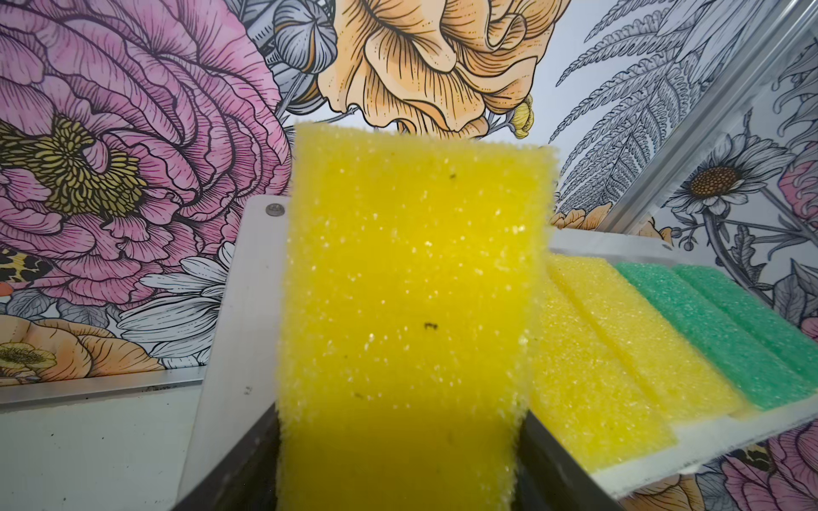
[request] How far off are the gripper fingertips from the green sponge at (714,339)? [millimeters] No need to be exact. Reply in plain English.
[reply] I estimate 261mm.
[request] What's the approach distance from the fingertips to the yellow rectangular foam sponge at (691,392)? [millimeters] No need to be exact. Reply in plain English.
[reply] 49mm ahead.
[request] You're trying to reach the yellow rectangular foam sponge at (691,392). Move left or right? Reply in plain English.
[reply] From what I can see, right.
